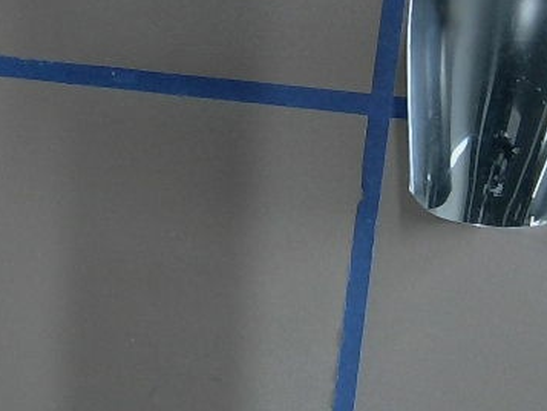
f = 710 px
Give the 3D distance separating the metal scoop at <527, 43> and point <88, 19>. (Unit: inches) 7.8 inches.
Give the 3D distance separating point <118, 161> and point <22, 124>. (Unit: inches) 2.0 inches.
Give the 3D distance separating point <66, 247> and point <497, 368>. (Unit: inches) 8.4 inches.
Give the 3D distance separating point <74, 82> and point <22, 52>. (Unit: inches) 1.1 inches.
